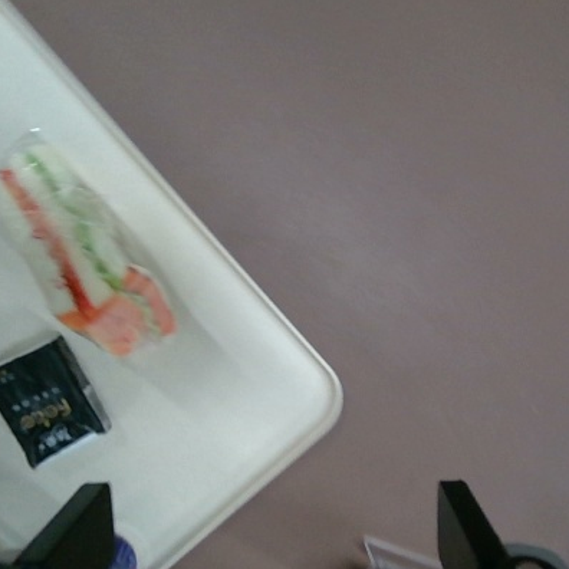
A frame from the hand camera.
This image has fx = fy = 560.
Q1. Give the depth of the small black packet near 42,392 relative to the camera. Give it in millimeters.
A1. 355 millimeters

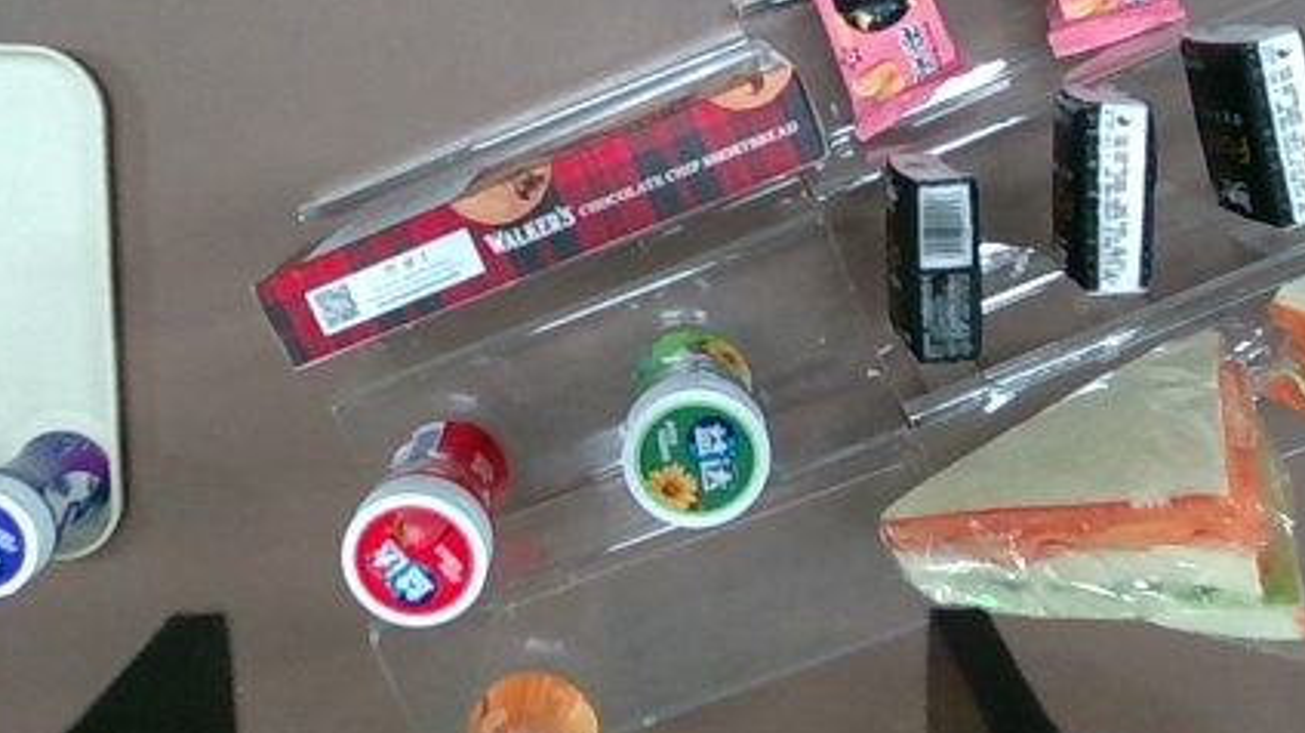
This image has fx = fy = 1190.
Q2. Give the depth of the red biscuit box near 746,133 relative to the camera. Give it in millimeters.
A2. 472 millimeters

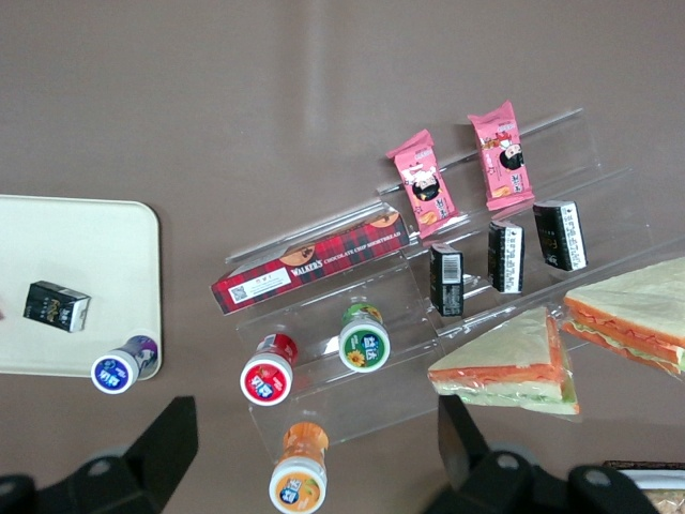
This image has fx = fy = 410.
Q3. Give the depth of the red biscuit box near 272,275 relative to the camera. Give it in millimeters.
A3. 482 millimeters

